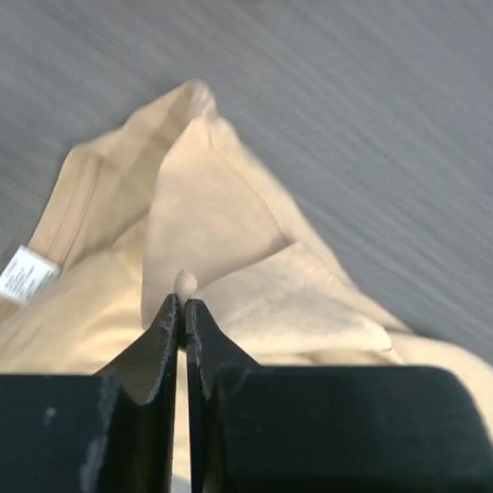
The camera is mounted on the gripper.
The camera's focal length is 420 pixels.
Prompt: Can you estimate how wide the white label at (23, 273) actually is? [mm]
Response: 26 mm.

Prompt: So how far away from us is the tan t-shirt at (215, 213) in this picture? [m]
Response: 0.309 m.

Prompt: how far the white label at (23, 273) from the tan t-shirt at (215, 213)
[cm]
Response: 13.8 cm.

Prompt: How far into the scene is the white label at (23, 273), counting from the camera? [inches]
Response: 10.5 in.

